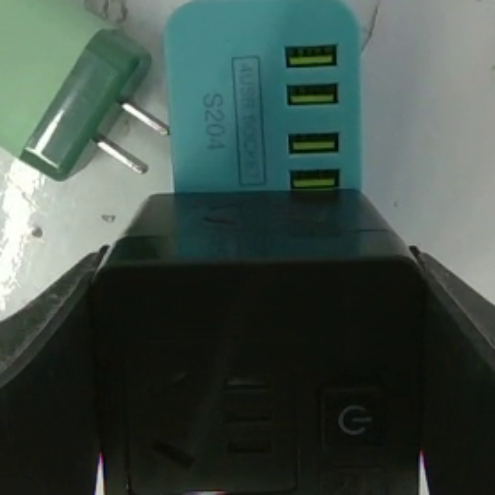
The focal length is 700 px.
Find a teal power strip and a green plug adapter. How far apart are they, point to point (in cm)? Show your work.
Teal power strip: pixel (264, 72), depth ≈ 17.0 cm
Green plug adapter: pixel (34, 72), depth ≈ 17.6 cm
Gap across the image ≈ 5.8 cm
Depth gap = 17.6 - 17.0 = 0.6 cm
Distance = sqrt(gap across the image^2 + depth gap^2) = sqrt(5.8^2 + 0.6^2) = 5.8 cm
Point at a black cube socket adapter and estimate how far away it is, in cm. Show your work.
Location: (260, 317)
Edge pixels: (98, 378), (420, 371)
Size in pixels = sqrt((420 - 98)^2 + (378 - 371)^2) = 322 px
True size ≈ 5.6 cm
Distance from the camera = focal length * true size / size in pixels = 700 * 5.6 / 322 = 12.2 cm
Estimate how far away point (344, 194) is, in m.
0.17
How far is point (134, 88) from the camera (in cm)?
19.7
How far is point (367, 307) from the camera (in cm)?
12.0
